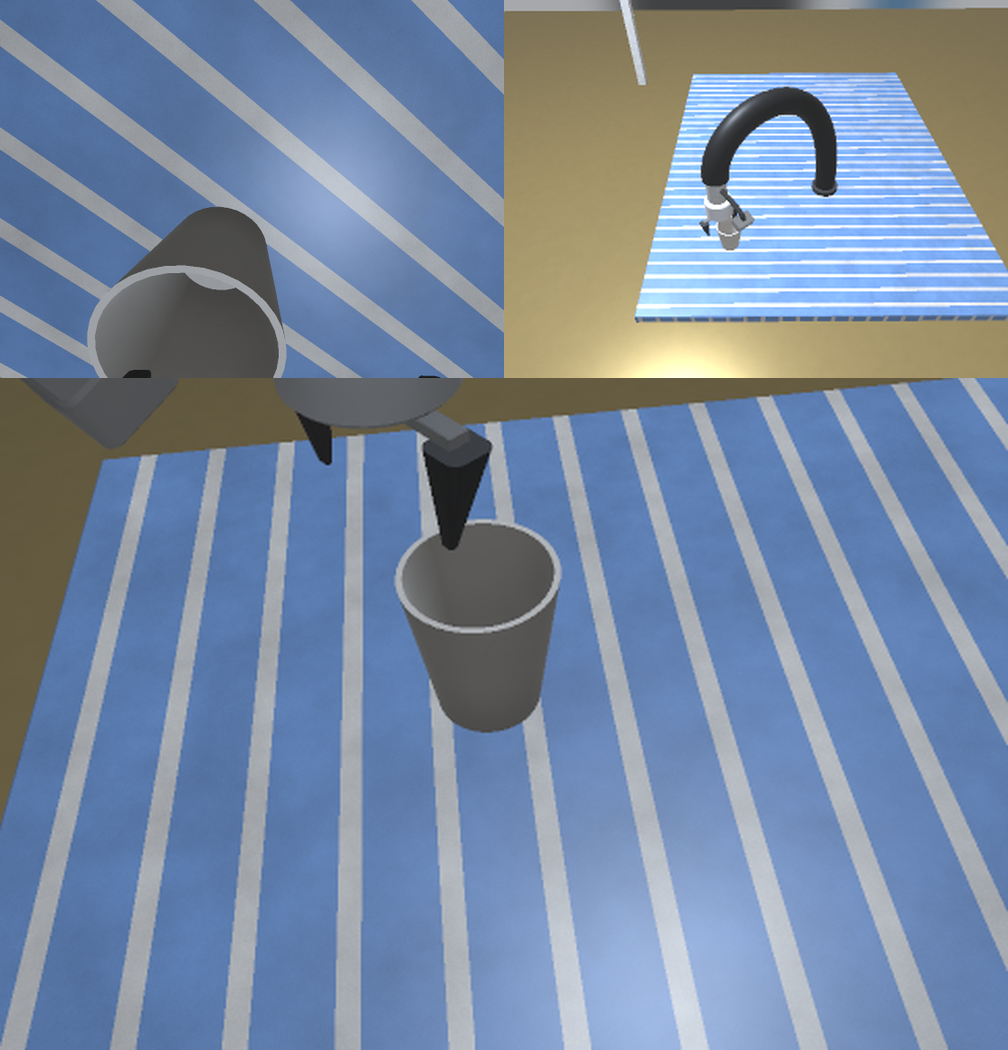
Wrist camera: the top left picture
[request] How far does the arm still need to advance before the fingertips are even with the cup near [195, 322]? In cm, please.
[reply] 8 centimeters.
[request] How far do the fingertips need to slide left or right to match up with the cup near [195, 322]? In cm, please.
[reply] 5 centimeters to the left.
